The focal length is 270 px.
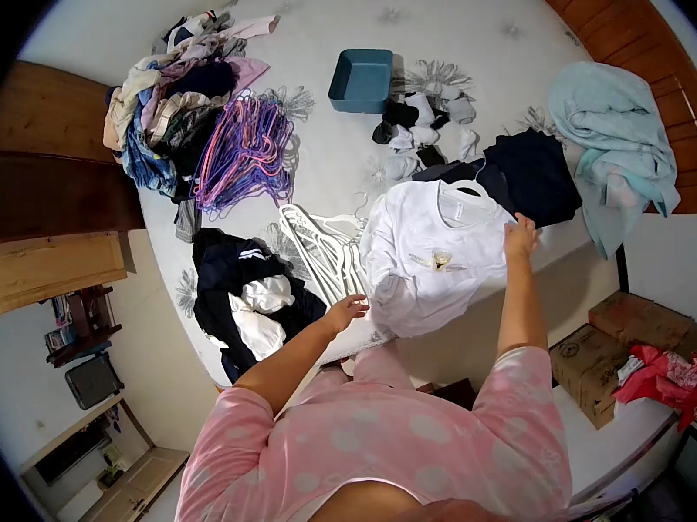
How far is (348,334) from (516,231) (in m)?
0.59

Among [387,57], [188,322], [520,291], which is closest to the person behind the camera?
[520,291]

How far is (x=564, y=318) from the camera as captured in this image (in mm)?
1117

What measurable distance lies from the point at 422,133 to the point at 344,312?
0.57 m

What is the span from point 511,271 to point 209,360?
111.6 cm

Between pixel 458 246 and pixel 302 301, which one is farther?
pixel 302 301

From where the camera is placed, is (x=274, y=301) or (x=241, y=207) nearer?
(x=274, y=301)

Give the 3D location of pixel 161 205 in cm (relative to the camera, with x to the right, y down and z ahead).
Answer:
(-77.9, -23.4, 89.8)

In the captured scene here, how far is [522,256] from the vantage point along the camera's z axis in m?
0.48

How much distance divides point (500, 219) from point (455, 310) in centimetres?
31.4

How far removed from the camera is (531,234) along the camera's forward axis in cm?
52.4

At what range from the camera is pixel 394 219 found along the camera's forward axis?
77.4 cm

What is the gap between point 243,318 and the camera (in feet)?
2.40

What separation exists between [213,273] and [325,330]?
515 mm

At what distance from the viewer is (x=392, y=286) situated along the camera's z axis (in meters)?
0.79

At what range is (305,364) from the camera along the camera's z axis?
448mm

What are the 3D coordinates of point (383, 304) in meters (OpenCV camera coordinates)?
(0.106, 0.132, 0.793)

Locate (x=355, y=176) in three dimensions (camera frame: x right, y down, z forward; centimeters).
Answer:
(1.9, -26.6, 81.0)

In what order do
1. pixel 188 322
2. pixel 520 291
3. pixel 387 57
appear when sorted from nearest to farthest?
1. pixel 520 291
2. pixel 387 57
3. pixel 188 322

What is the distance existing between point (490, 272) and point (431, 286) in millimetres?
188

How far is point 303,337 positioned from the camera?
474 mm

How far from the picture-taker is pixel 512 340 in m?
0.37
